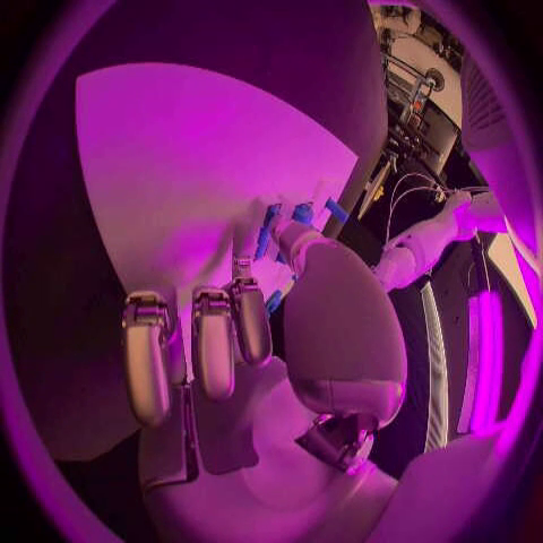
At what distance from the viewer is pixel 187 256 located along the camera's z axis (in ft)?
0.341

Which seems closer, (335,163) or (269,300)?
(335,163)

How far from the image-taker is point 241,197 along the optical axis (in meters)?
0.113

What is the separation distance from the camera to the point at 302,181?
162mm

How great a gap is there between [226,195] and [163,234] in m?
0.048

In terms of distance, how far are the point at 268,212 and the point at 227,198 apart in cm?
3.6

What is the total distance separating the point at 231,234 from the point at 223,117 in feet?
0.254

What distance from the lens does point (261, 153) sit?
0.100 m

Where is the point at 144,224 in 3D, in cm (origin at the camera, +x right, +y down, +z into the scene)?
(-6.8, -2.1, 6.6)

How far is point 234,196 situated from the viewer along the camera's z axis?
0.350ft

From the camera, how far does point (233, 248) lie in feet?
0.470

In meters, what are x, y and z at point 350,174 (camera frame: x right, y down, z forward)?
(0.185, -0.173, 0.285)

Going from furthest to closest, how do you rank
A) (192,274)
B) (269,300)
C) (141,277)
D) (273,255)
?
(269,300)
(273,255)
(192,274)
(141,277)

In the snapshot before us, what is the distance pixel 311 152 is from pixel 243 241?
10.7cm

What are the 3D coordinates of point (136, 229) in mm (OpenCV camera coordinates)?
(-72, -18, 63)

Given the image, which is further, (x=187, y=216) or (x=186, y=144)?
(x=187, y=216)

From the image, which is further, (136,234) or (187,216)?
(187,216)

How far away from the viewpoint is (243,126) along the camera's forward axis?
7.7 cm

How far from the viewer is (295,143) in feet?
0.383

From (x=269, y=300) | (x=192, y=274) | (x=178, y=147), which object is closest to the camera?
(x=178, y=147)

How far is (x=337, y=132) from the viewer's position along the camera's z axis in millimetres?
153

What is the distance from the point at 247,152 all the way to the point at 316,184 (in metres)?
0.133

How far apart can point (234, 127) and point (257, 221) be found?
78 mm
